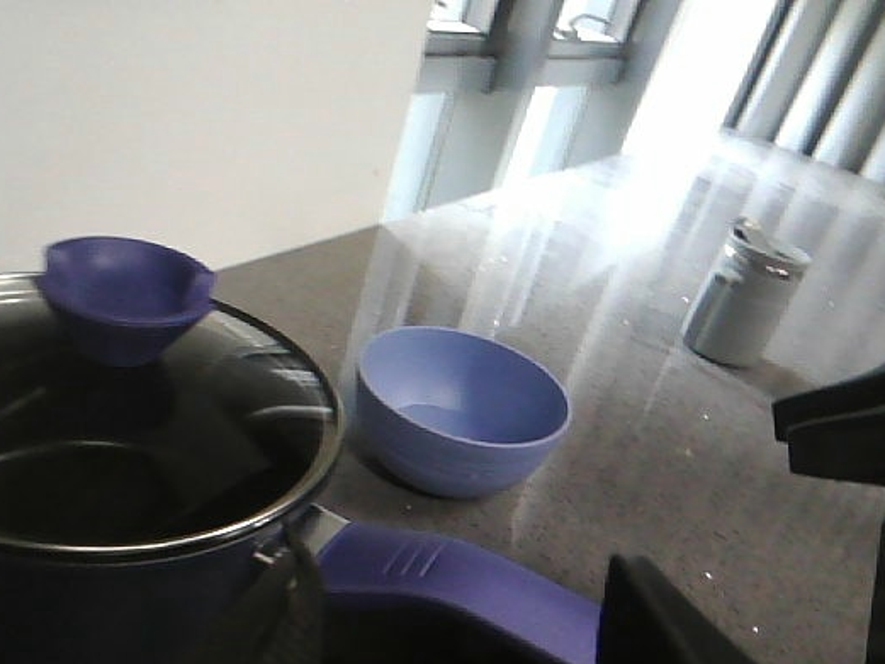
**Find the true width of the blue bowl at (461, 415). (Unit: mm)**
130 millimeters.

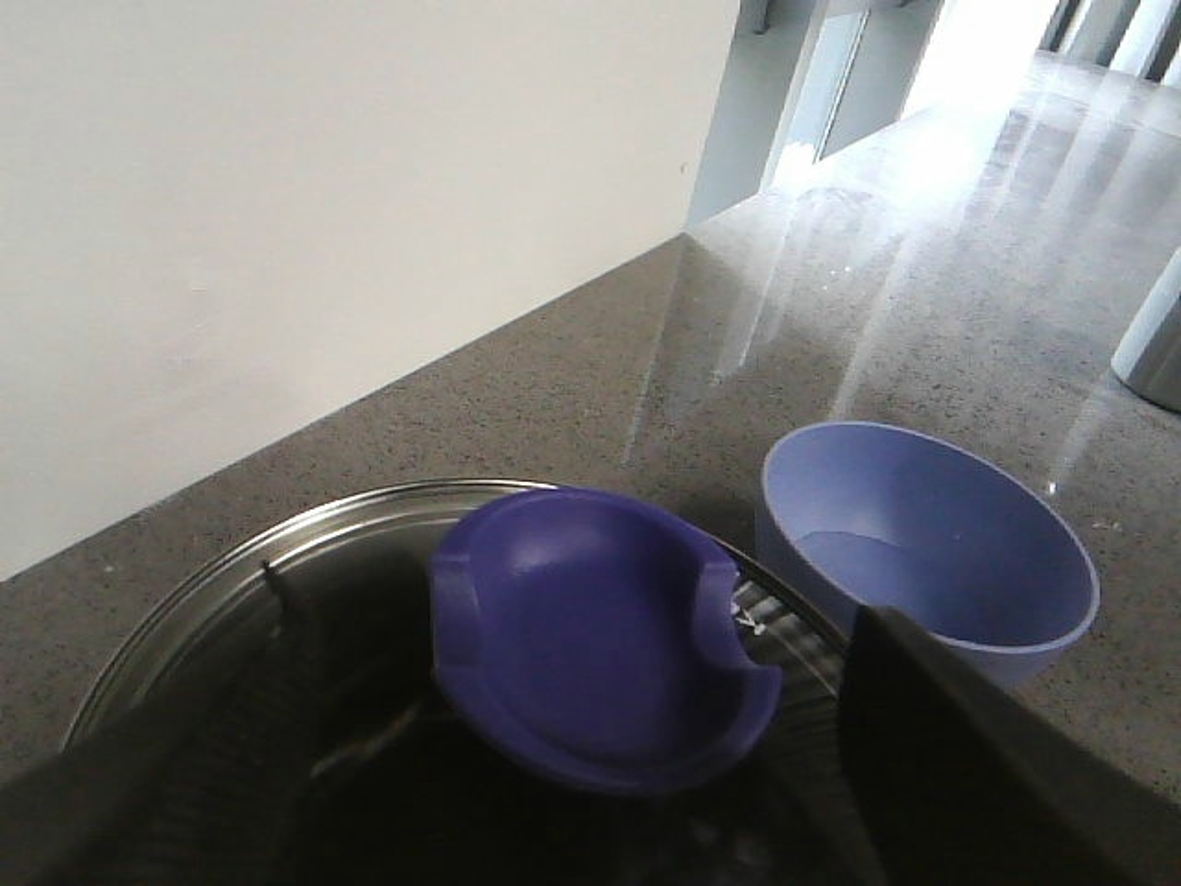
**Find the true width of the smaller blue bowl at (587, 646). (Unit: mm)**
51 millimeters.

